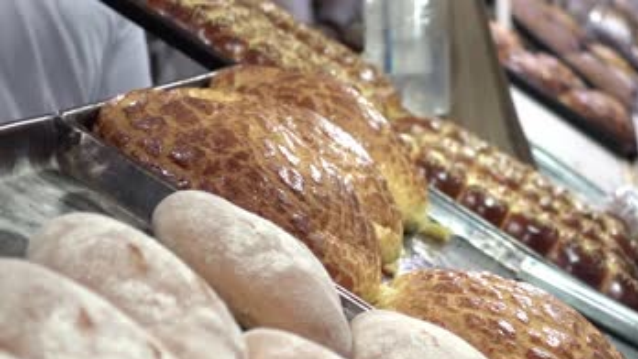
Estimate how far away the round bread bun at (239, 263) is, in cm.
114.2
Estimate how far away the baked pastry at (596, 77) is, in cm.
544.9
